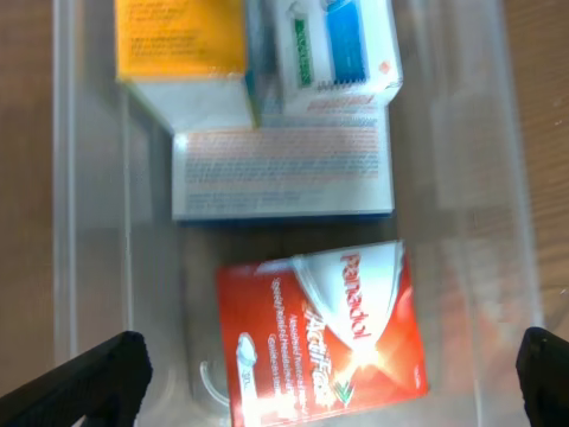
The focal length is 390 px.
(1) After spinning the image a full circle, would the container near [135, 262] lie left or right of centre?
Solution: left
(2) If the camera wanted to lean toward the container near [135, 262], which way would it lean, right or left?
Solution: left
